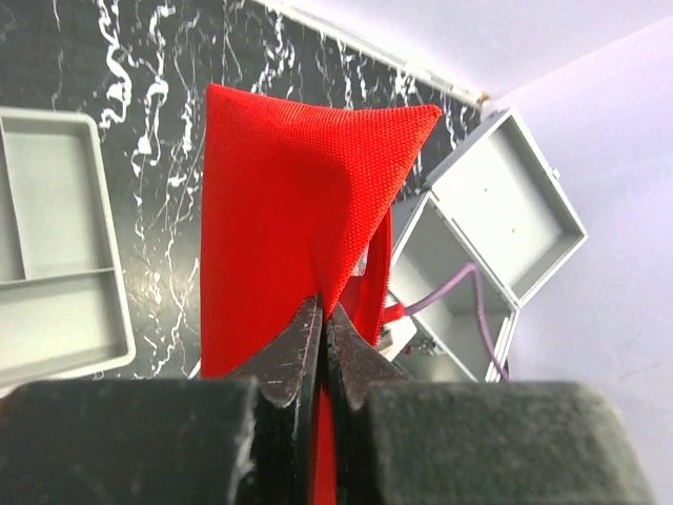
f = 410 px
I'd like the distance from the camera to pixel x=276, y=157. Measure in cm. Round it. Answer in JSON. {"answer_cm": 15}
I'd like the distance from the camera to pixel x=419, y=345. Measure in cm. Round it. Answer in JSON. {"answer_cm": 53}
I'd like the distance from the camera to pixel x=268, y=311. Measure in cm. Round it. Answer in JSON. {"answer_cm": 16}
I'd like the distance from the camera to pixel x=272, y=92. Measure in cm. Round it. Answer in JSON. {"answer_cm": 56}
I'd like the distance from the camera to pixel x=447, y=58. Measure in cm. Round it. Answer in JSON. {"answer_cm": 79}
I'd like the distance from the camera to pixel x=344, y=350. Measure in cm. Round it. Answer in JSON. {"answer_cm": 9}
